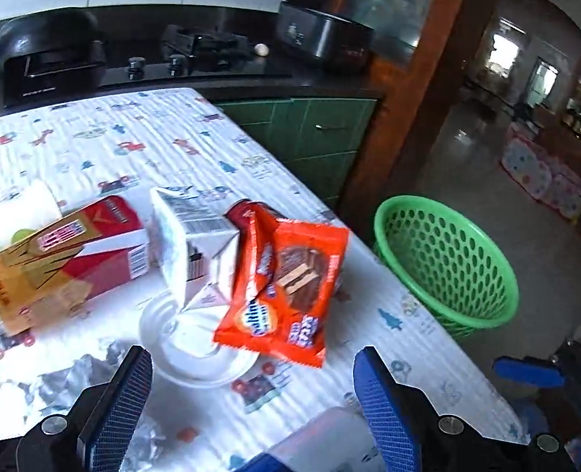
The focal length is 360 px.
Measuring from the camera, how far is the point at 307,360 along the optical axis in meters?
0.26

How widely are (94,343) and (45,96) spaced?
57.8 centimetres

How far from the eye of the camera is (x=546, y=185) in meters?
3.10

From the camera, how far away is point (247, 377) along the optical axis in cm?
26.9

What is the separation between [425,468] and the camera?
0.215 feet

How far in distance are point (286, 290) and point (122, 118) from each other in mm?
437

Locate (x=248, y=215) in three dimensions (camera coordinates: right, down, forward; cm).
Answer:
(-3.3, -1.7, 28.6)

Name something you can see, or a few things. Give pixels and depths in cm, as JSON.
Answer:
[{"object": "white carton", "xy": [190, 245], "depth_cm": 24.0}, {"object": "orange snack wrapper", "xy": [286, 291], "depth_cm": 26.6}, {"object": "white plastic lid", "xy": [190, 349], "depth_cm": 26.6}, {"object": "green basket", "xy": [450, 260], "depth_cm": 64.3}]

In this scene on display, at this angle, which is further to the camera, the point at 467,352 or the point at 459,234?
the point at 467,352

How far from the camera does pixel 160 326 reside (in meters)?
0.27

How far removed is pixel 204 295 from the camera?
0.870 feet

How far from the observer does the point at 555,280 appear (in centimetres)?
217.5

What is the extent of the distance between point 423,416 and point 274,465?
128mm

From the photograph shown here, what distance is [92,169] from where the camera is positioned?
0.41 metres

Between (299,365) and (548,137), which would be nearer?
(299,365)

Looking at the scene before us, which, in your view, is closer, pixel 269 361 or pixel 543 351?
pixel 269 361

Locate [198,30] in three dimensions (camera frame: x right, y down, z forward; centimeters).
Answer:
(-26.7, -64.3, 96.8)

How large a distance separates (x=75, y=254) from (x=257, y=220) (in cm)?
14.1
